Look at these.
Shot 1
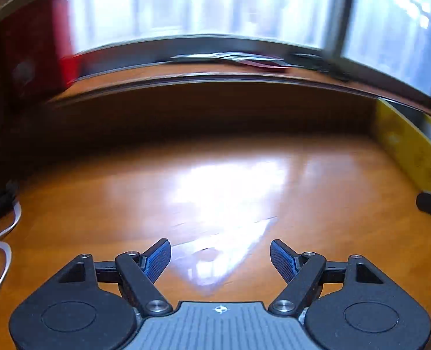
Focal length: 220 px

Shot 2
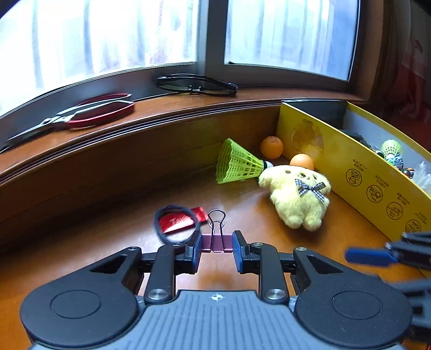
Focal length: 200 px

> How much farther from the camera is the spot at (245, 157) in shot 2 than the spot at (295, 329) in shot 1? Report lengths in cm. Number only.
22.7
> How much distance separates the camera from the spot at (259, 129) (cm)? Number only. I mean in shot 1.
38.1
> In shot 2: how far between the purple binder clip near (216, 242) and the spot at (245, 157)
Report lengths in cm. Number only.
15.9
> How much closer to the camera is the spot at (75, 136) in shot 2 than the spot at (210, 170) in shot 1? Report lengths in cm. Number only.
10.9
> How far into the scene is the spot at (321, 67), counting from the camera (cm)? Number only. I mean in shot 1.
41.7
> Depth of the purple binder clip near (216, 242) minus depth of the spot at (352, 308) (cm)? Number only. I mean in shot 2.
9.2
